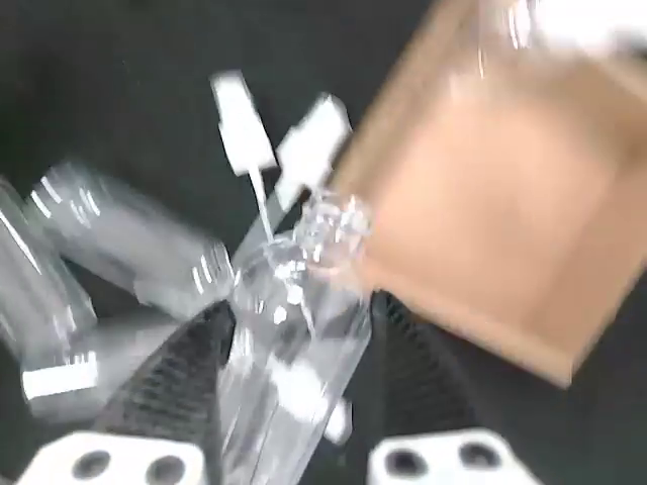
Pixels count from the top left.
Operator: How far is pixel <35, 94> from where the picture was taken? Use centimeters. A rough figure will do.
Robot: 23 cm.
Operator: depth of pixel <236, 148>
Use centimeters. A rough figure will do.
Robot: 24 cm.
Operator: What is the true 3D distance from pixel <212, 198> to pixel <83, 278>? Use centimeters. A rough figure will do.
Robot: 8 cm.
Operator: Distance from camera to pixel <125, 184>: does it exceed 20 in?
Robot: Nope.
